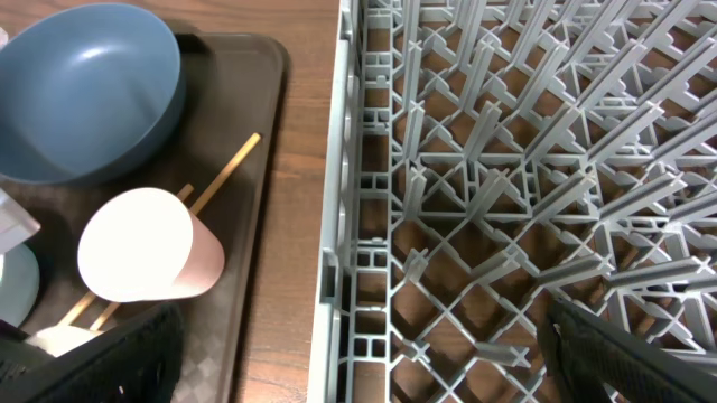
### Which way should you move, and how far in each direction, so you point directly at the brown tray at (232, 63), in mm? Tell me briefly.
Jog 135 mm left and 43 mm up.

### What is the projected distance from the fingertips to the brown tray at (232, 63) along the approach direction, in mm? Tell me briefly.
Approx. 345 mm.

